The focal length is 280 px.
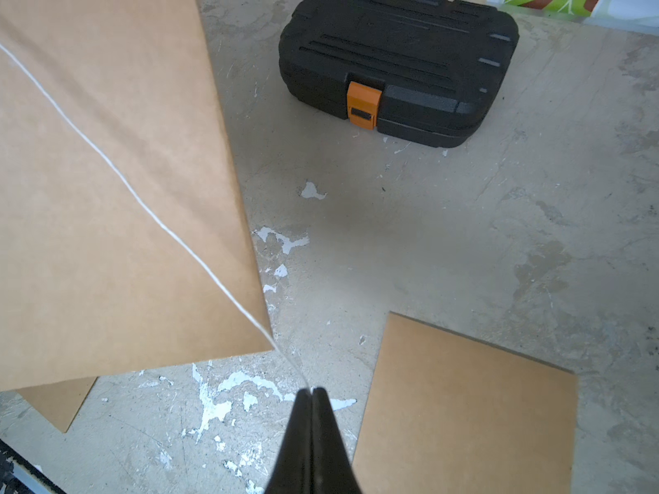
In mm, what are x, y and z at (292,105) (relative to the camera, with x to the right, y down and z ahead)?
(-52, -183, 380)

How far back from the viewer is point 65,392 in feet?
0.953

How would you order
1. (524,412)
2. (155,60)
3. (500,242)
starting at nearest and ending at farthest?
(155,60) → (524,412) → (500,242)

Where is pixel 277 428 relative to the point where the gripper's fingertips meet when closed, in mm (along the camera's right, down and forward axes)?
(-45, 118, 177)

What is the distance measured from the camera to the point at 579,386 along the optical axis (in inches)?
10.67

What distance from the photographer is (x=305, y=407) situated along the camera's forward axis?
0.271 ft

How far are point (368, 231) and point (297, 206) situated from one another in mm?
90

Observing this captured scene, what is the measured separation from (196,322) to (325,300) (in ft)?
0.672

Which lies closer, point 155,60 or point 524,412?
point 155,60

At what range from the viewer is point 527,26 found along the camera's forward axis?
1.299 feet

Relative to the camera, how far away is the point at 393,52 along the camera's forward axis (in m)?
0.308

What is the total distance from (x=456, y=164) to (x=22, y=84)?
36.1 cm

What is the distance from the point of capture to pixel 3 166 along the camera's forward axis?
0.091 metres

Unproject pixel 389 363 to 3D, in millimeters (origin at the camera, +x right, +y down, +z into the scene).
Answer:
(58, 108, 282)

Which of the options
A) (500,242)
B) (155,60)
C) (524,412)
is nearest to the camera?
(155,60)

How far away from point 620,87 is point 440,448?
0.440 metres

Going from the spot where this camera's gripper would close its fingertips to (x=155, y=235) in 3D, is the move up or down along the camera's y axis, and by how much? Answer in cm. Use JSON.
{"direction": "up", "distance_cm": 5.4}

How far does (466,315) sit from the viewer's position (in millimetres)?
293

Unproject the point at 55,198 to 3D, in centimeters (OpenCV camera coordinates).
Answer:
(-10.1, -1.7, 9.4)

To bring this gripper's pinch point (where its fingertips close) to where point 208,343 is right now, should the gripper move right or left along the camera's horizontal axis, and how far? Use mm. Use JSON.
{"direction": "left", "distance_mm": 43}

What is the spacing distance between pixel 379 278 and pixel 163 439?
10.83 inches

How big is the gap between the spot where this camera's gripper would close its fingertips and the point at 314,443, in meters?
0.026

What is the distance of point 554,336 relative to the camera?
28.4cm

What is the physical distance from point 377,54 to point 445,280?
0.787ft

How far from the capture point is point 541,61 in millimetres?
377

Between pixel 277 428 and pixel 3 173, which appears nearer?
pixel 3 173

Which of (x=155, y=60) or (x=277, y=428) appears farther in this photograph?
(x=277, y=428)
